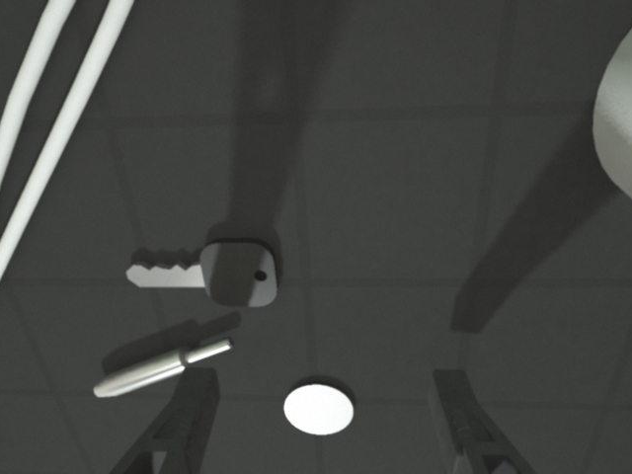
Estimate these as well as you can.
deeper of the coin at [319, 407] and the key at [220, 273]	coin
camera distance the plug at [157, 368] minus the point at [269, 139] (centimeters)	3.0
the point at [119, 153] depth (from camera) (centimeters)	11.5
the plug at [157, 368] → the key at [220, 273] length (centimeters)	4.4
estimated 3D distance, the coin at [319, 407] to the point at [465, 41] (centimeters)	12.4
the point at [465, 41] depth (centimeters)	9.6
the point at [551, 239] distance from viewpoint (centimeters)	11.5
